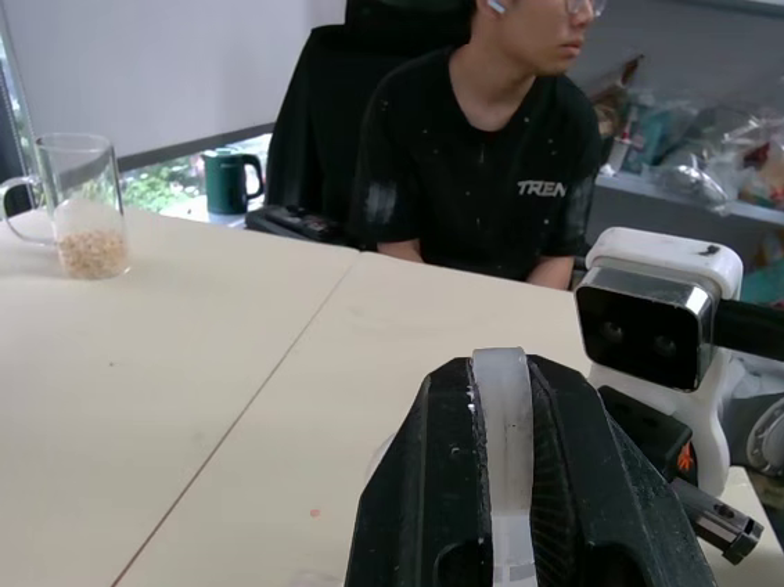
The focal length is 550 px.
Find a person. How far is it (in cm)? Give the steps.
Location: (477, 140)
Endpoints: (366, 109), (601, 149)
Apparent span = √((601 − 366)² + (149 − 109)²) = 238 px
True span ≈ 41.0 cm
Depth = focal length × true span / apparent span = 550 × 41.0 / 238 = 94.7 cm
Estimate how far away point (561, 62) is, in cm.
79.4
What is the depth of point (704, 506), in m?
0.165
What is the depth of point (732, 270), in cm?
16.2
